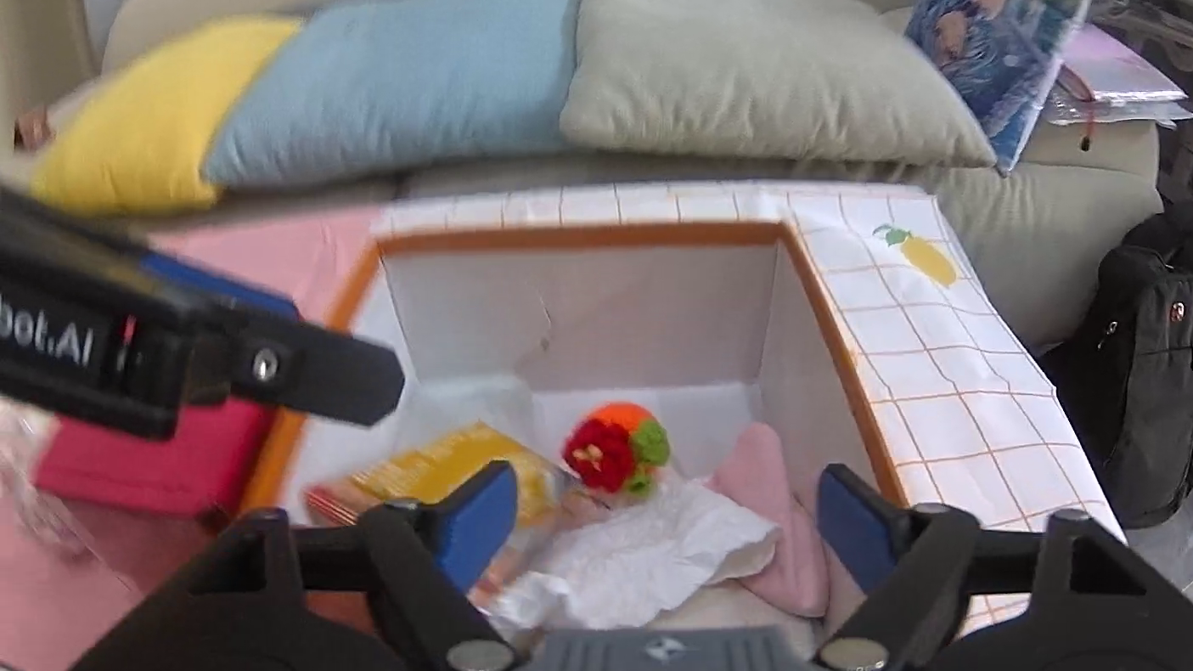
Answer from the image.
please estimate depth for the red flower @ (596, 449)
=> 284 mm
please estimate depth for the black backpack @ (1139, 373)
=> 608 mm
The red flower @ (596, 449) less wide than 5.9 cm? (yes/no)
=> Yes
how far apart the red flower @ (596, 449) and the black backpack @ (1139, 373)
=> 677 mm
